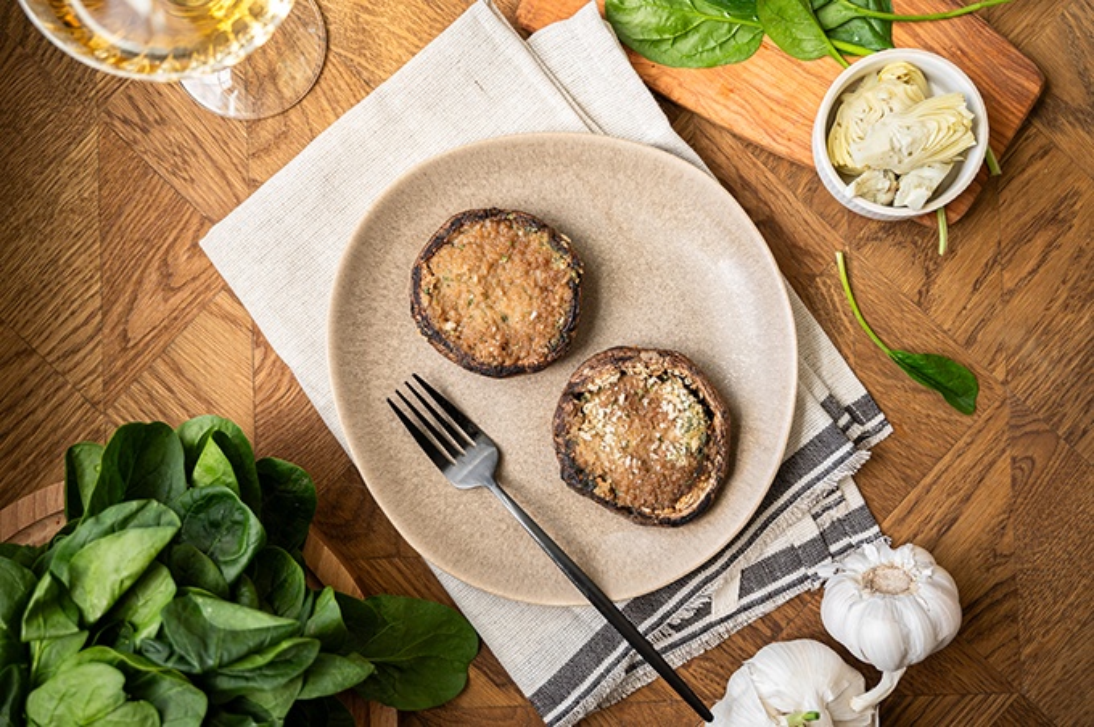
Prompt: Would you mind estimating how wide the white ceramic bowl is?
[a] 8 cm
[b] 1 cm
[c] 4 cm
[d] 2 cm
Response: [a] 8 cm

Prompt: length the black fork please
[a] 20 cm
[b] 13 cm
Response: [a] 20 cm

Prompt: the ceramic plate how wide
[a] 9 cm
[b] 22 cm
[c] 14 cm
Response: [b] 22 cm

